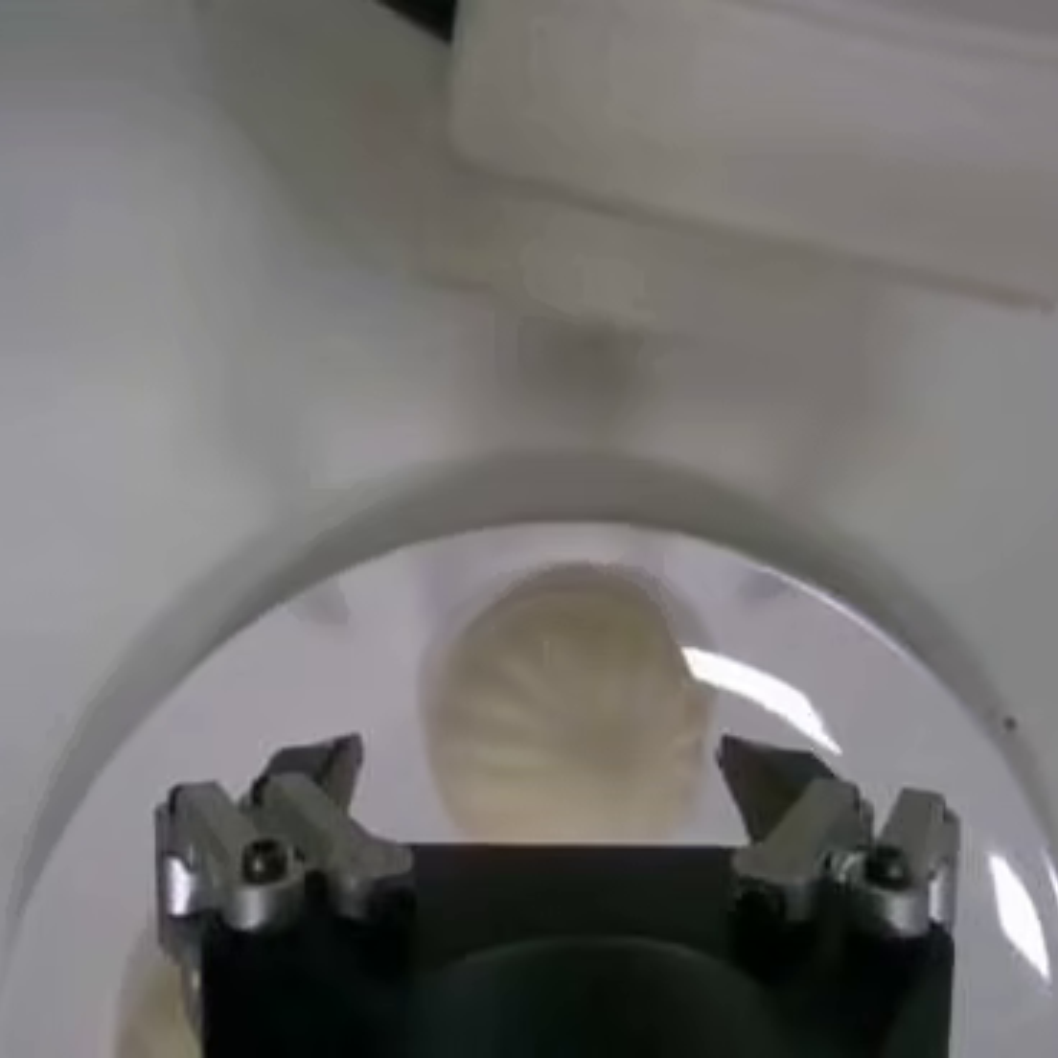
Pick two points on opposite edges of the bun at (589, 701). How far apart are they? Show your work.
True size ~ 8.8 cm
Edges: (421, 701), (711, 701)
Apparent size = 711 - 421 = 290 px
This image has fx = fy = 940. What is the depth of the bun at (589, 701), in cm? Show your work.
Distance from the camera = focal length * true size / apparent size = 940 * 8.8 / 290 = 28.5 cm
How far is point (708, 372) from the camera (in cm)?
30.6
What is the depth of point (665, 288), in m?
0.306
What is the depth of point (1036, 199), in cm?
10.6
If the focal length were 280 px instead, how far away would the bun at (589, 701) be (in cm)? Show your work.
Distance from the camera = focal length * true size / apparent size = 280 * 8.8 / 290 = 8.5 cm
